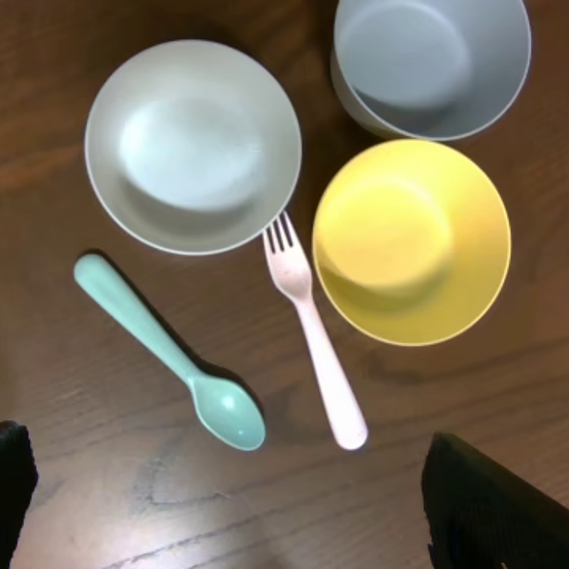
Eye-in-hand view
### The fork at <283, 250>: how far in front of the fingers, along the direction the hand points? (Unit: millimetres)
237

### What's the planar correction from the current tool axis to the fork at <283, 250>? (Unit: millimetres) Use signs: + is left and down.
(-38, 47)

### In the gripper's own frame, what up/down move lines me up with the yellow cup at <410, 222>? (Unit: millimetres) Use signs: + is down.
32

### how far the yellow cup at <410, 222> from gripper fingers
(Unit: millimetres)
282

